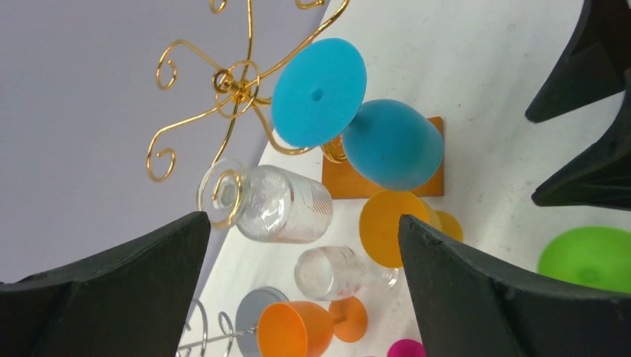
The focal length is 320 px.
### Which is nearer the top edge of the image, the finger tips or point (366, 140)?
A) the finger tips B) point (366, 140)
B) point (366, 140)

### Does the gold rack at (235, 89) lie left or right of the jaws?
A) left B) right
A) left

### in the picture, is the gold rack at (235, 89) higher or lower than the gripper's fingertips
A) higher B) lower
A) higher

